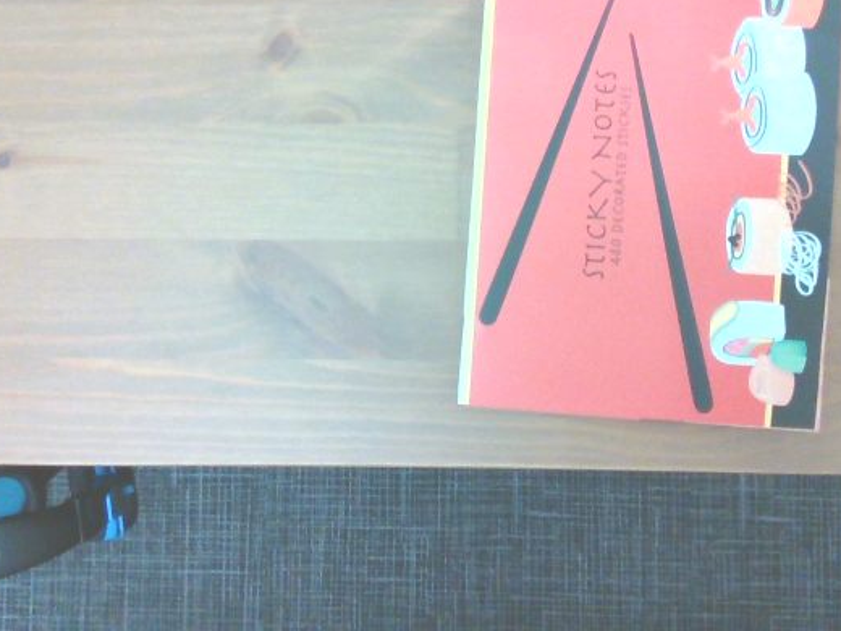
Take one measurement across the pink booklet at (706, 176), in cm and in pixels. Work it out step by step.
Actual size ≈ 12.9 cm
Opposite edges: (475, 160), (833, 185)
Size in pixels = √((833 - 475)² + (185 - 160)²) = 359 px
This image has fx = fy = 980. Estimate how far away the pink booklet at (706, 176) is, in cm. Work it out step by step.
Distance = focal length · actual size / size in pixels = 980 · 12.9 / 359 = 35.2 cm
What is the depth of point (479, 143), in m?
0.367
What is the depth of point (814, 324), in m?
0.359
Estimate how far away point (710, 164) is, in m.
0.361
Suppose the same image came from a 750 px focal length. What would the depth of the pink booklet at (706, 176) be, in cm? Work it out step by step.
Distance = focal length · actual size / size in pixels = 750 · 12.9 / 359 = 26.9 cm
